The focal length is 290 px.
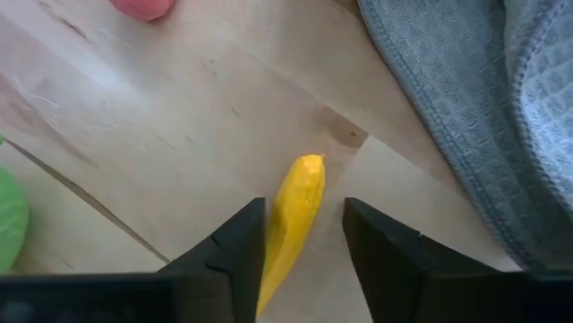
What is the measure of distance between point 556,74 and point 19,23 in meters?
0.200

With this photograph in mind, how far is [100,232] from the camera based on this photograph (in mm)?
115

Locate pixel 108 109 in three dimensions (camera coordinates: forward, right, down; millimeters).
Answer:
(115, -71, -20)

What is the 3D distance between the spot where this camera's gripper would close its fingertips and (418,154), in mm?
46

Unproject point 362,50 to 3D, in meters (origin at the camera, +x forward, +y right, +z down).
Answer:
(0.113, 0.030, -0.043)

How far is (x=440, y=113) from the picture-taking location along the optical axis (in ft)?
0.349

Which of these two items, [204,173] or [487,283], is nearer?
[487,283]

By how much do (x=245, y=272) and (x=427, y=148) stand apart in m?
0.085

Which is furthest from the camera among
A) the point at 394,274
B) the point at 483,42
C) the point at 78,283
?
the point at 483,42

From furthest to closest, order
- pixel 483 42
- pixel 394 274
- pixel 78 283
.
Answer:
pixel 483 42 > pixel 394 274 > pixel 78 283

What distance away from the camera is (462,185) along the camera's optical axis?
0.111 meters

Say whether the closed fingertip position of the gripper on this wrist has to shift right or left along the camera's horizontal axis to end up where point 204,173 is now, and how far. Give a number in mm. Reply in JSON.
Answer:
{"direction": "left", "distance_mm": 42}

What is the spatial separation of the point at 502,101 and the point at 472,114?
0.011 m

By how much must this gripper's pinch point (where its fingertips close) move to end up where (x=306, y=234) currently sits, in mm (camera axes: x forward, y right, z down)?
(17, -2, 13)

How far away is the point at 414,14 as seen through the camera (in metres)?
0.106

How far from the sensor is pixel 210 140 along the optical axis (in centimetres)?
11.5

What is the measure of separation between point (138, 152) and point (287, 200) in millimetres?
63

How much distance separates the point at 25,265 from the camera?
0.390 feet

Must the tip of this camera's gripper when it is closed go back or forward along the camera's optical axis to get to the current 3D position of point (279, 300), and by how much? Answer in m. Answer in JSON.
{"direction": "forward", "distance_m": 0.022}

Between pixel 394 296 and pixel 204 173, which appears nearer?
pixel 394 296

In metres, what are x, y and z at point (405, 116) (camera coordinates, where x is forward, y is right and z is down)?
(0.113, 0.046, -0.017)

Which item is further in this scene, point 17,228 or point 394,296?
point 17,228

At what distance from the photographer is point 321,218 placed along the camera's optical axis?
0.131 metres

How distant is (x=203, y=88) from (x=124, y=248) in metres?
0.071

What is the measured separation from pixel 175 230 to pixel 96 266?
3.7 cm

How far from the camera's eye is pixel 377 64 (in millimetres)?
113

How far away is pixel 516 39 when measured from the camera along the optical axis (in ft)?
0.313
